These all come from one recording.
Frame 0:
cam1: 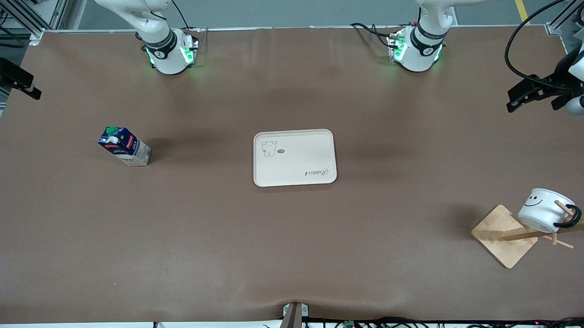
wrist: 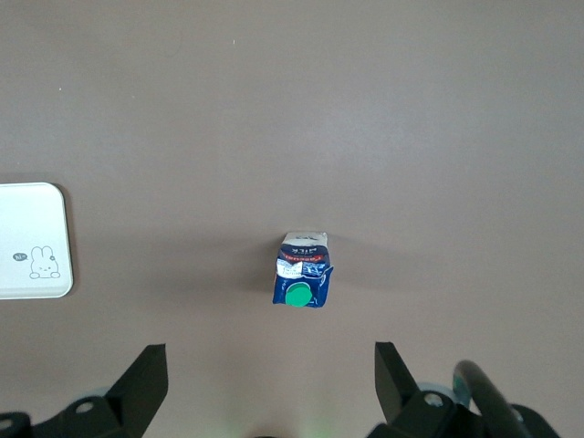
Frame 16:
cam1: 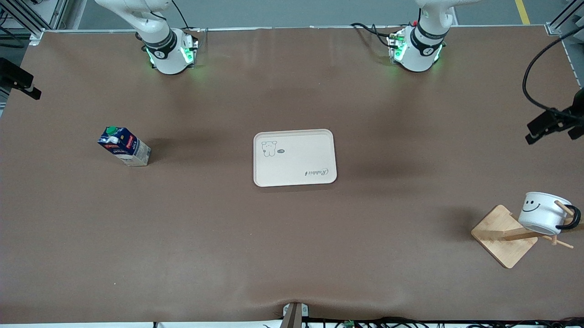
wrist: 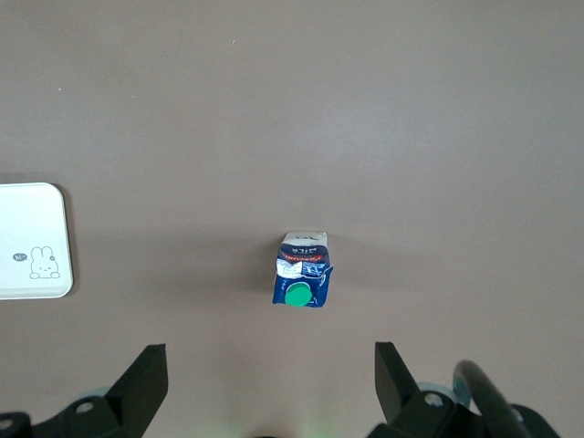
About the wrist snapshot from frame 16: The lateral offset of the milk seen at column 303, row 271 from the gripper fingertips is 2.5 cm to the right.
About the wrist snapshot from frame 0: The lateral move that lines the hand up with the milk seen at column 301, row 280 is 2.3 cm to the right.
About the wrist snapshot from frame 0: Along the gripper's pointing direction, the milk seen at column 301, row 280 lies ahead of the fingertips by 28.2 cm.
